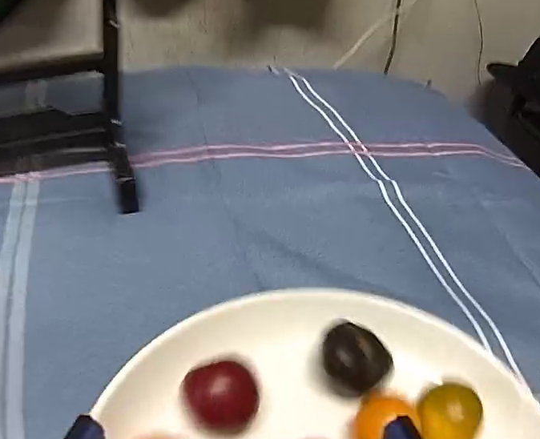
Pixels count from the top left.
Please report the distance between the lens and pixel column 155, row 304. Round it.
31 cm.

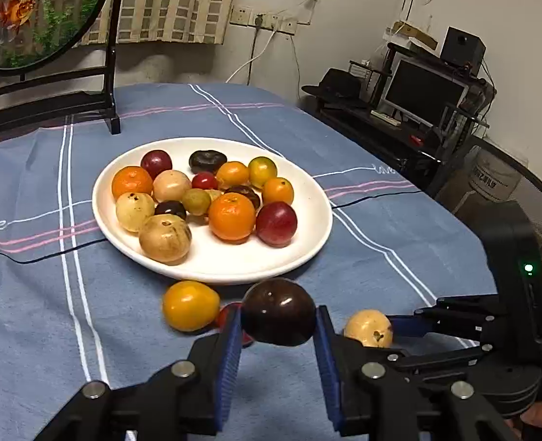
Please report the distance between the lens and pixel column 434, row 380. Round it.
13 cm.

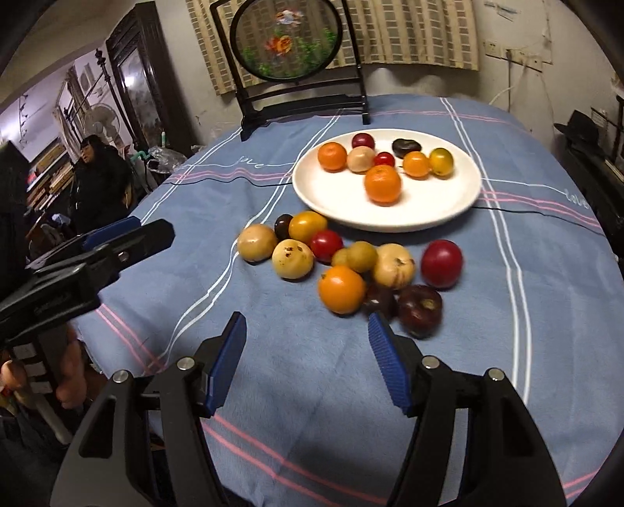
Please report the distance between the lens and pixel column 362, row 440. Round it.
12 cm.

